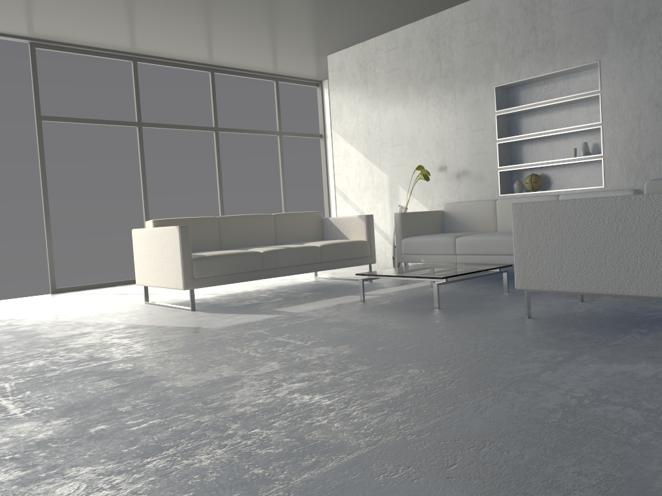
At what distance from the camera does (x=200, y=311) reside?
3896 millimetres

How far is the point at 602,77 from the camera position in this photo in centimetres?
445

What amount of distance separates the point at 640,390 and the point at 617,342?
64cm

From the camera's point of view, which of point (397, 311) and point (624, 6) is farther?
point (624, 6)

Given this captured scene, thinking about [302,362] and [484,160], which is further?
[484,160]

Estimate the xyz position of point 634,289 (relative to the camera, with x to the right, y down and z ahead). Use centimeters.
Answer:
(131, 18, 247)

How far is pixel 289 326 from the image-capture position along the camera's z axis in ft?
10.3

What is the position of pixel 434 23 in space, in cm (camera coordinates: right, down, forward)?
(101, -219, 558)

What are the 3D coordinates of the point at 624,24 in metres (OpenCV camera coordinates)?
(2.20, -1.67, 4.30)

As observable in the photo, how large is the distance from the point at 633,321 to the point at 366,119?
4.19 m

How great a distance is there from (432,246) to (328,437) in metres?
3.40

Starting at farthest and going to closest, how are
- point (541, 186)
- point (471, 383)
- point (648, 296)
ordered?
point (541, 186) → point (648, 296) → point (471, 383)

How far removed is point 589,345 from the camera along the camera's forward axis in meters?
2.31

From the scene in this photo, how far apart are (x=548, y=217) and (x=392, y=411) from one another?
1.51m

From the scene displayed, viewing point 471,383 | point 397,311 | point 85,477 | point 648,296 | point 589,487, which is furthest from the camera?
point 397,311

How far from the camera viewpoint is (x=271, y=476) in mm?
1290

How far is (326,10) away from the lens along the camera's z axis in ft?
17.3

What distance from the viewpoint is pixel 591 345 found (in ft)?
7.56

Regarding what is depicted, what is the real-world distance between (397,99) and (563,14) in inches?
72.8

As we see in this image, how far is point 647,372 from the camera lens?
6.22ft

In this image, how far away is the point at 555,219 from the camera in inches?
107

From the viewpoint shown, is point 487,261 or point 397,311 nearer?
point 397,311

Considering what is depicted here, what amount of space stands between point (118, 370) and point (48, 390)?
30cm
